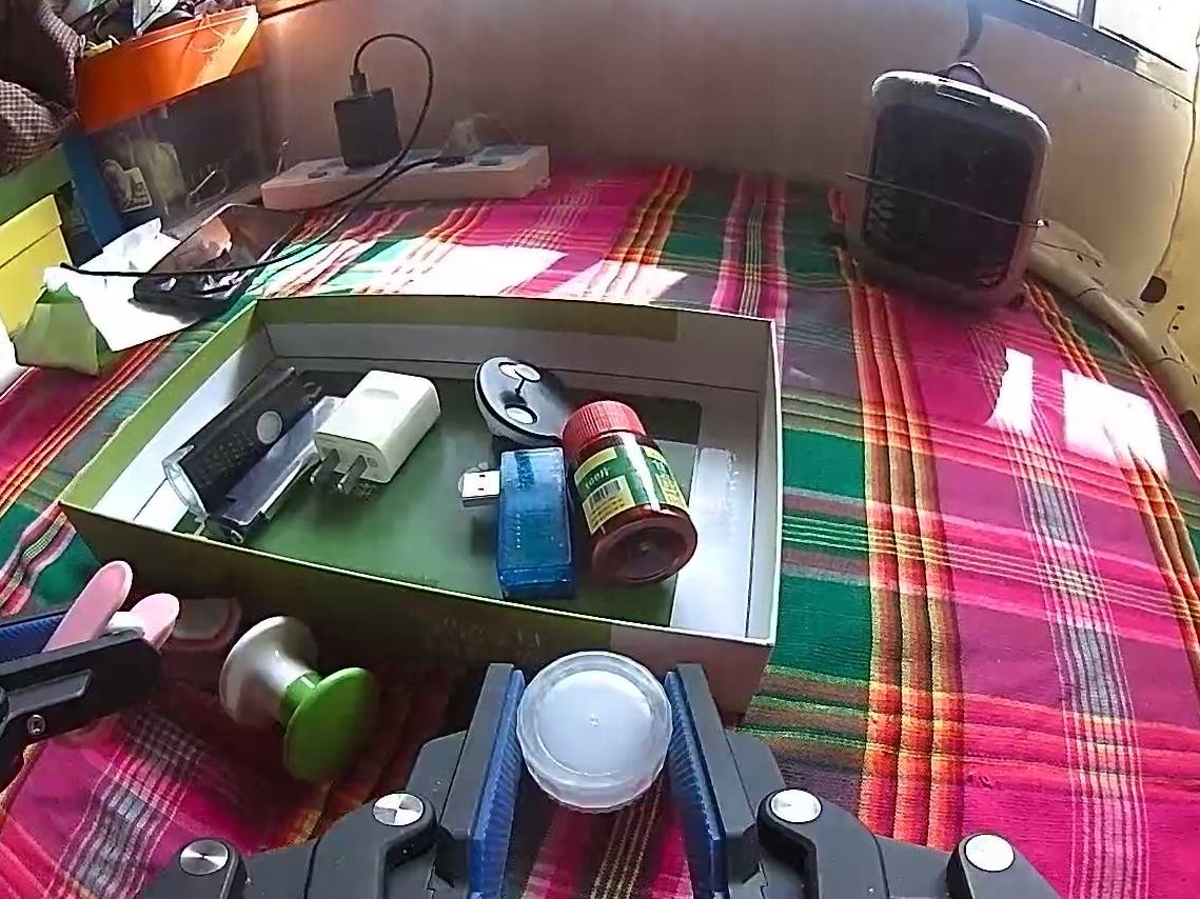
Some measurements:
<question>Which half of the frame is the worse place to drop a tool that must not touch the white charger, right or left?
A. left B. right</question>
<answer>A</answer>
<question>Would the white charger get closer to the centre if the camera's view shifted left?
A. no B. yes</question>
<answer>B</answer>
